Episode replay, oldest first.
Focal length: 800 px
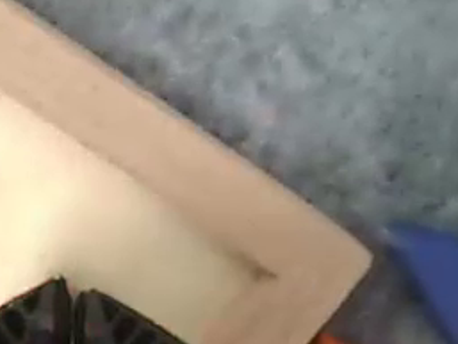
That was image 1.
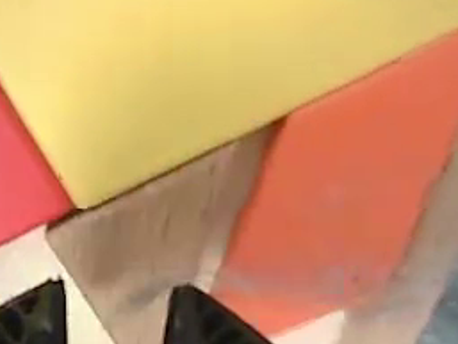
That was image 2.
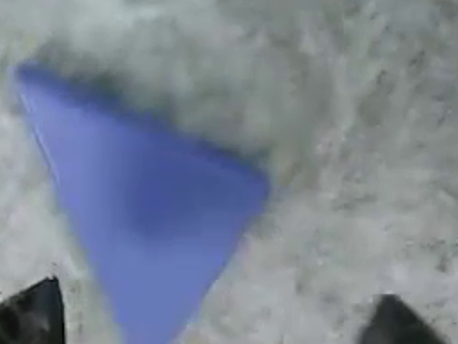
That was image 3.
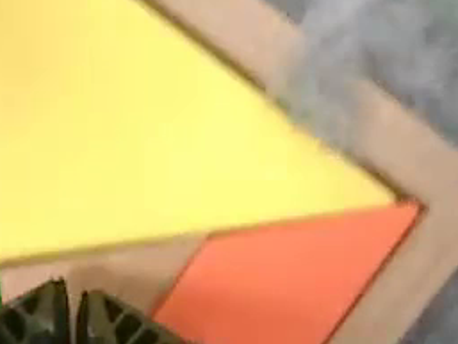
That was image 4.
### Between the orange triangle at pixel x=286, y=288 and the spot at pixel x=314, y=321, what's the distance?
0.7 cm

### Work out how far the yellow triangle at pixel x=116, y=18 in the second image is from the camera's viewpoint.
11.3 cm

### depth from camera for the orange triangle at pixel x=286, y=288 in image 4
12.9 cm

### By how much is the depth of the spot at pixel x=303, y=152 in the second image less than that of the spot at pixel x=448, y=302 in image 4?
2.2 cm

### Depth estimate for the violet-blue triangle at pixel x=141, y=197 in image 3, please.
13.6 cm

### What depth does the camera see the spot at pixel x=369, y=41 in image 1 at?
11.6 cm

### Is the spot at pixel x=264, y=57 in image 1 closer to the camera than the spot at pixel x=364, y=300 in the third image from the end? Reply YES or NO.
YES

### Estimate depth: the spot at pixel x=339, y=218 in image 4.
13.0 cm

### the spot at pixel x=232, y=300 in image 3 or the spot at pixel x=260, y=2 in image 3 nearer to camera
the spot at pixel x=260, y=2 in image 3

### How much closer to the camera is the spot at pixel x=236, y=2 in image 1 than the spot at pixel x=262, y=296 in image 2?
2.0 cm

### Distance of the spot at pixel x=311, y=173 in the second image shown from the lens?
12.4 cm

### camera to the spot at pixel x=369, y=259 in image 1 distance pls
11.4 cm

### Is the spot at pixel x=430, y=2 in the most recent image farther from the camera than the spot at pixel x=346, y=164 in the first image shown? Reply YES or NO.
YES

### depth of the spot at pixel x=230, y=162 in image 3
13.8 cm

